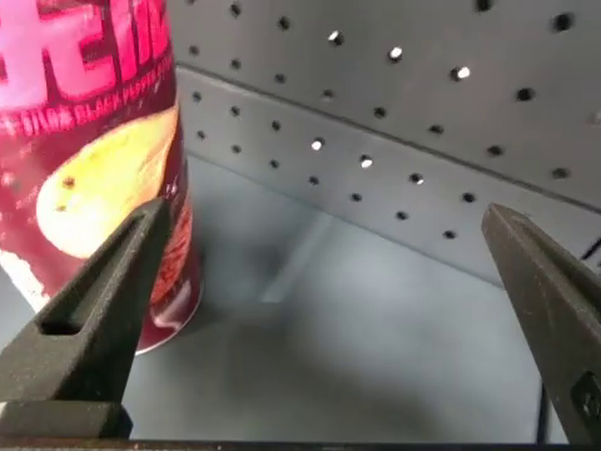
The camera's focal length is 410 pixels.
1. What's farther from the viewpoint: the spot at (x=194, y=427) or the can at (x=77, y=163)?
The spot at (x=194, y=427).
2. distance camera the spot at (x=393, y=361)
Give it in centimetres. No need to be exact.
18 cm.
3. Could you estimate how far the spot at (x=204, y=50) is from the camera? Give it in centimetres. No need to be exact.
21 cm.
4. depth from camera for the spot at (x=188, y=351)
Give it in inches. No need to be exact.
7 in.
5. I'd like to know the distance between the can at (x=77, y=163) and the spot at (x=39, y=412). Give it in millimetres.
60 mm.
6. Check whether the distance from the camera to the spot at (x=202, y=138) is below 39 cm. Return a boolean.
True
